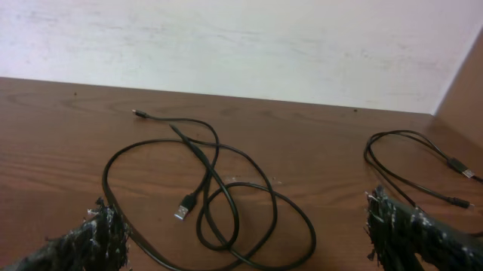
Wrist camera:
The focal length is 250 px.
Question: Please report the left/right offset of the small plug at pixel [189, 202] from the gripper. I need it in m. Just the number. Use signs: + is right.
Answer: -0.064

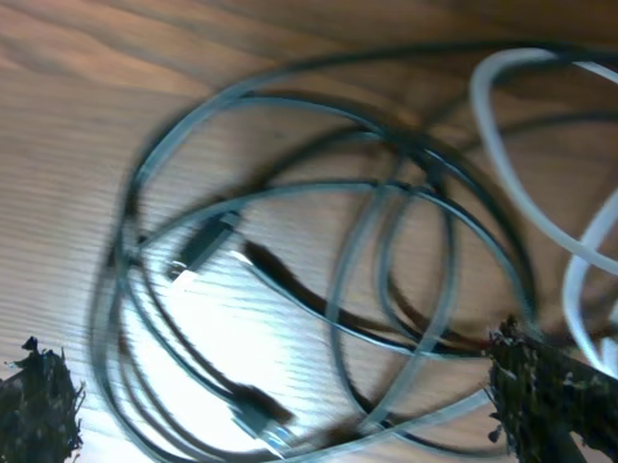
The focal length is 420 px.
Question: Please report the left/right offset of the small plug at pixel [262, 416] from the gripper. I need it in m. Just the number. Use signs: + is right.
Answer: -0.004

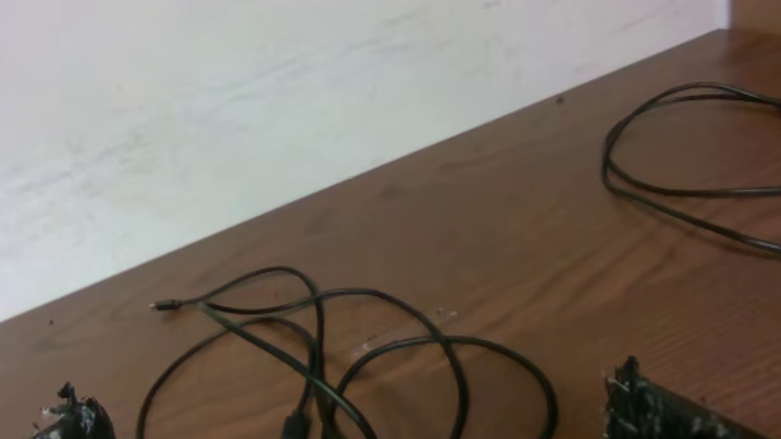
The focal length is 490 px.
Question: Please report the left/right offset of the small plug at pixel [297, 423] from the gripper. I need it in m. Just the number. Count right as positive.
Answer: -0.034

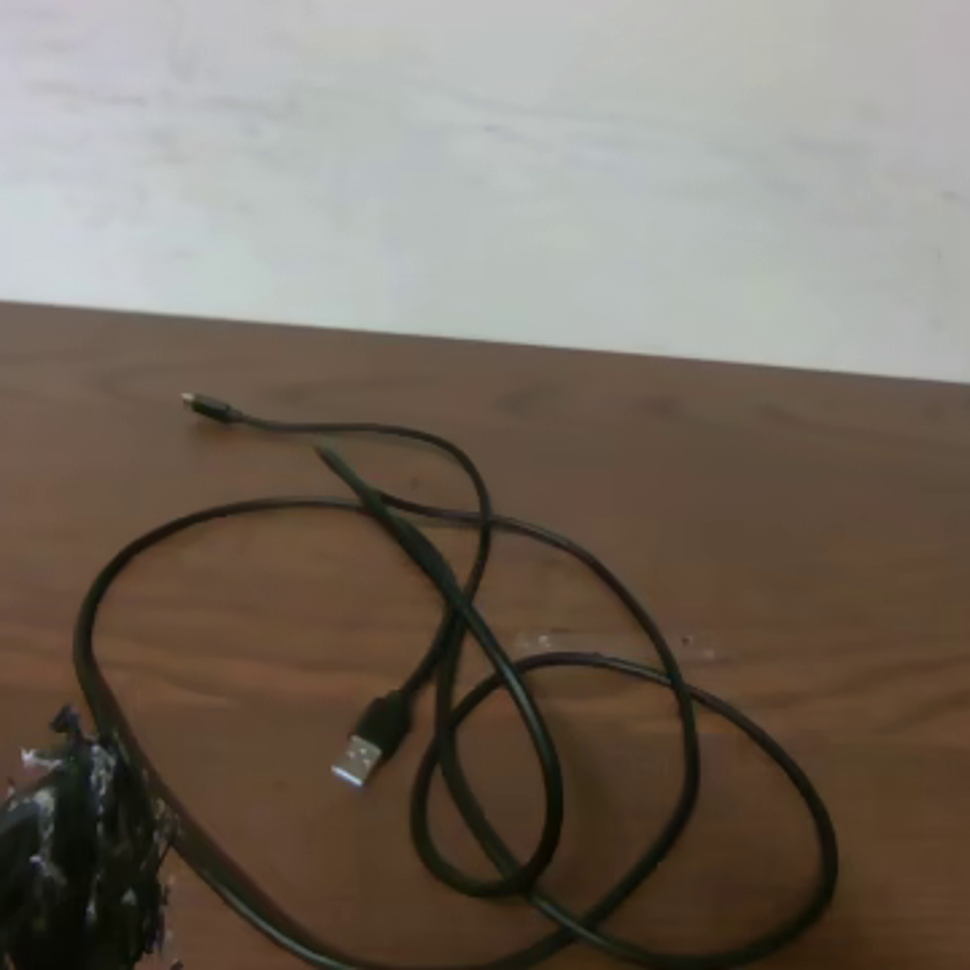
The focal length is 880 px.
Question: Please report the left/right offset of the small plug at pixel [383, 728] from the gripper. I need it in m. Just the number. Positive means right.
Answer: -0.064

